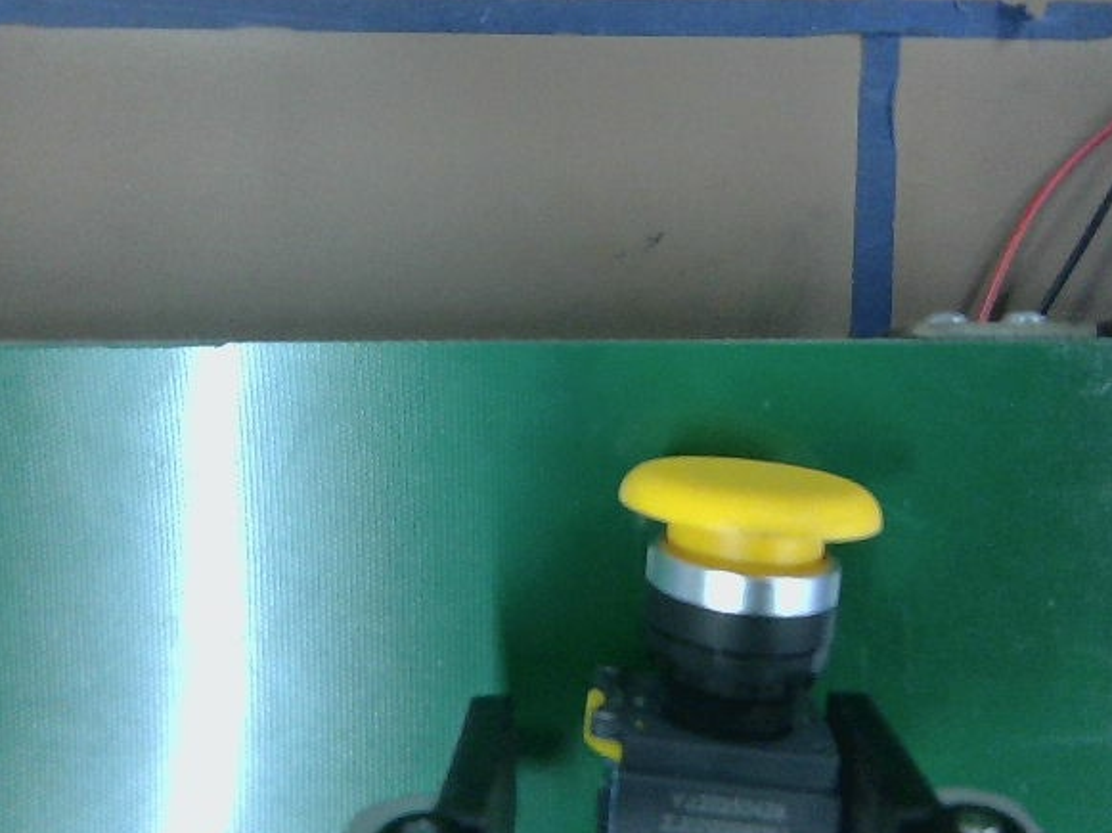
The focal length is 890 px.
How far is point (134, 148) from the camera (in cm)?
22.9
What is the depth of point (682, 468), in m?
0.150
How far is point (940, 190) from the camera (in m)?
0.226
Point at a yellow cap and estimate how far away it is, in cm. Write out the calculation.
Location: (739, 516)
Edges: (623, 502), (879, 532)
Span in pixels = sqrt((879 - 623)^2 + (532 - 502)^2) = 258 px
Physical span ≈ 4.2 cm
Distance from the camera = focal length * physical span / span in pixels = 890 * 4.2 / 258 = 14.5 cm
